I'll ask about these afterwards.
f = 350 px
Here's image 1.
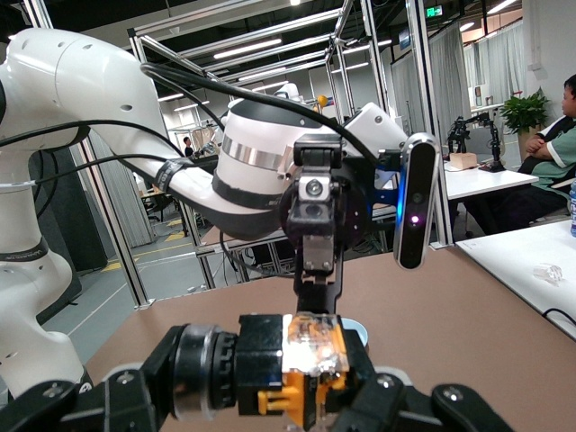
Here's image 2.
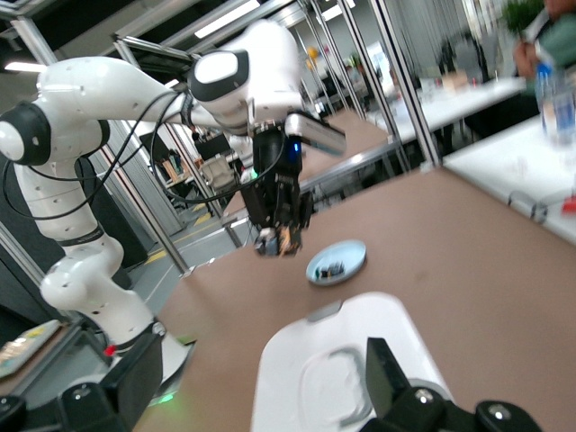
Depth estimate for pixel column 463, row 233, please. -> 87.2 cm.
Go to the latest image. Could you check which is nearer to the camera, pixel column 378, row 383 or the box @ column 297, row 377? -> Pixel column 378, row 383.
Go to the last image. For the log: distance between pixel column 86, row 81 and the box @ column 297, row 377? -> 59.4 cm.
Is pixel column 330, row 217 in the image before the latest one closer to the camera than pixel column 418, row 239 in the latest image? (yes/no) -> Yes.
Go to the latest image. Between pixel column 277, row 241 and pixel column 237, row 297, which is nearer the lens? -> Pixel column 277, row 241.
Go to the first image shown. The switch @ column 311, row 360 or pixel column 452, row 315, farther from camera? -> Pixel column 452, row 315.
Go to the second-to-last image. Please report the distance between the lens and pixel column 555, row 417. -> 53.7 cm.
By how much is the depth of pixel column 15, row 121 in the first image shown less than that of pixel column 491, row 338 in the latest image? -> 12.2 cm.
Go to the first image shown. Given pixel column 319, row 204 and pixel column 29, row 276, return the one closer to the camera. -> Pixel column 319, row 204.
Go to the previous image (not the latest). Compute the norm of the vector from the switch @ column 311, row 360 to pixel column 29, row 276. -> 65.2 cm.
